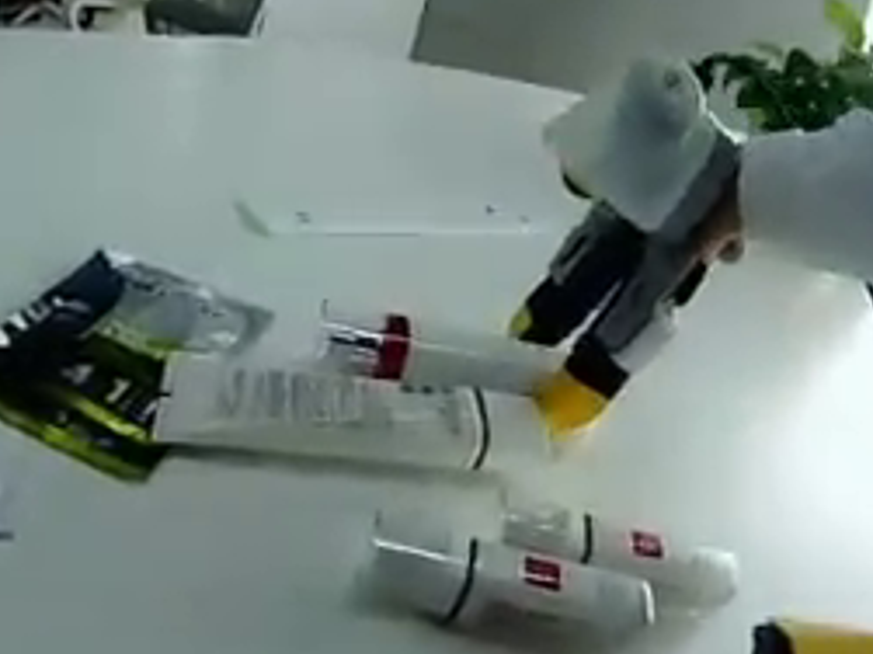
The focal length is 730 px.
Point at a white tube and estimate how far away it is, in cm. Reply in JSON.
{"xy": [220, 405], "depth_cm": 33.0}
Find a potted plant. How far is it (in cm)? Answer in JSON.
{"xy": [784, 85], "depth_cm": 90.0}
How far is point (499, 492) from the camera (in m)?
0.341
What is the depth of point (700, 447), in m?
0.411
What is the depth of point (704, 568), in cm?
28.2
